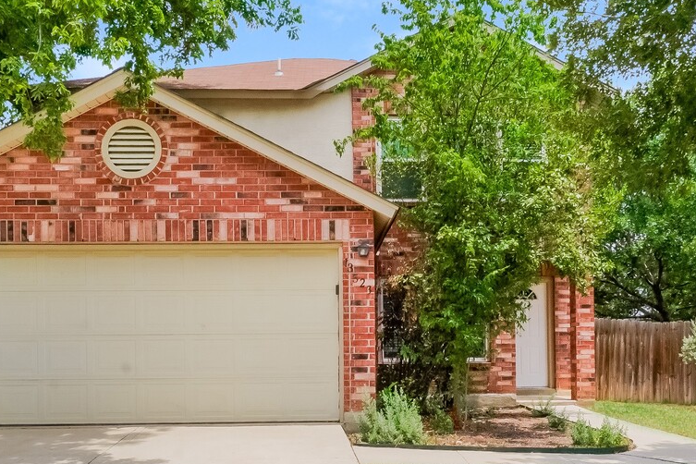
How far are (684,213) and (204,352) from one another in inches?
501

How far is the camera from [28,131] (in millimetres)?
8694

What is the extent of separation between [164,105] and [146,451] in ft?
13.6

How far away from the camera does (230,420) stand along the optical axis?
9.08m

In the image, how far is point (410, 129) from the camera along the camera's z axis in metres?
9.30

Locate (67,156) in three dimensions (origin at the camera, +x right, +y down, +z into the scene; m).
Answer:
(-3.45, -0.91, 9.05)

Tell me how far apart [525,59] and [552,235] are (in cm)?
223

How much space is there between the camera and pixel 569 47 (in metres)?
7.37

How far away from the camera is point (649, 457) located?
7.91 metres

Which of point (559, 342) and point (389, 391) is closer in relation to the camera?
point (389, 391)

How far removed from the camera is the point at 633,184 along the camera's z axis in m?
7.34

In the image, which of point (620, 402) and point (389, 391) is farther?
point (620, 402)

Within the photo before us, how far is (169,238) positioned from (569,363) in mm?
7398

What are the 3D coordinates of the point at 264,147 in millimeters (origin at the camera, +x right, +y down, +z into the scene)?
(-1017, -1025, 8992)

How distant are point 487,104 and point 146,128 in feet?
14.0

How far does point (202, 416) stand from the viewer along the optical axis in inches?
357

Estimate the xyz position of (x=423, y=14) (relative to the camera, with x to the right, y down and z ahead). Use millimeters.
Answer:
(958, -2724, 9226)

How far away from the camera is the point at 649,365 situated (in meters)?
13.6

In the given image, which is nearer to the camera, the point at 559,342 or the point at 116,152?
the point at 116,152

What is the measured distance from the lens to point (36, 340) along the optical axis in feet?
29.6

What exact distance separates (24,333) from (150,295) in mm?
1587
